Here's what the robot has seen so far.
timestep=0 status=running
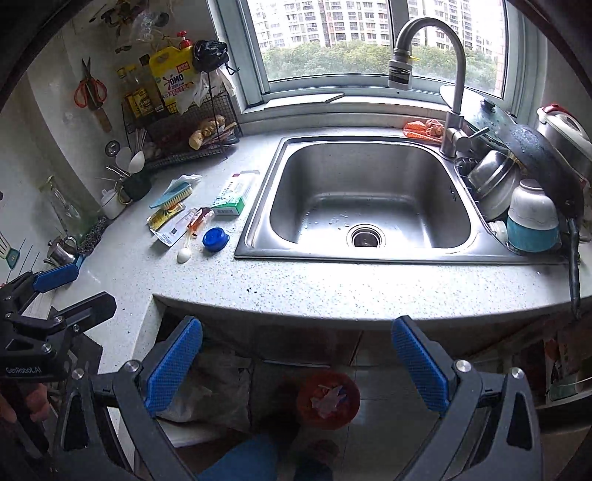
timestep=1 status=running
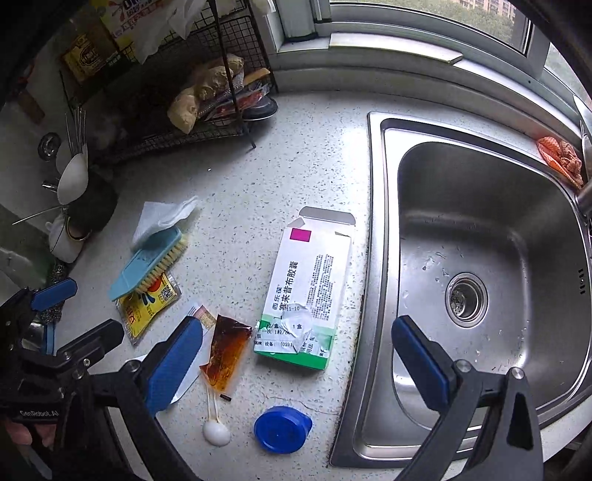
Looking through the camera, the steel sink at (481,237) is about 35.0 cm away.
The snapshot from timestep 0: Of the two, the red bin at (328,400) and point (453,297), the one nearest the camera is point (453,297).
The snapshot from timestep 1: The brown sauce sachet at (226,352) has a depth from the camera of 17.6 cm.
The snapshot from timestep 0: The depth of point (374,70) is 51.6 cm.
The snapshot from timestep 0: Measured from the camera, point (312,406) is 76.3 cm away.
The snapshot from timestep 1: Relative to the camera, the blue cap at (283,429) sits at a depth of 13.6 cm.
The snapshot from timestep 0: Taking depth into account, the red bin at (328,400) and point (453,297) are 75.0 cm apart.
